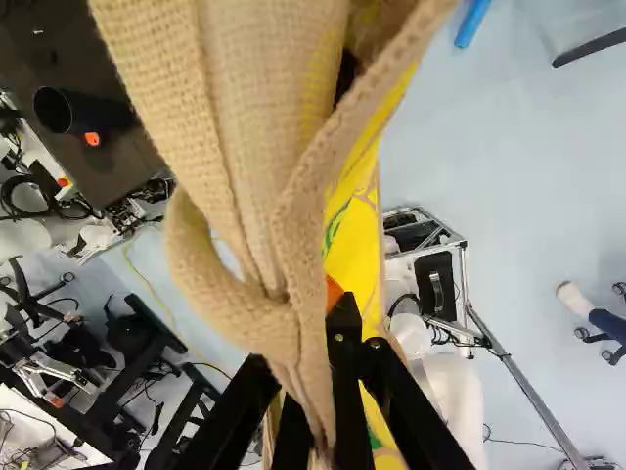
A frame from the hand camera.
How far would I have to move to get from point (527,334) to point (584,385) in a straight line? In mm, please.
The distance is about 808 mm.
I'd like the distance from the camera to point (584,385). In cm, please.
Depth: 169.8 cm.
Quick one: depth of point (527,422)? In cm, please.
Approximately 187.2 cm.
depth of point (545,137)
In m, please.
Around 1.093 m.
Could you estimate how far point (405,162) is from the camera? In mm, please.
Point (405,162) sits about 1192 mm away.
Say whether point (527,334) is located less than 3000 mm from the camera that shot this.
yes
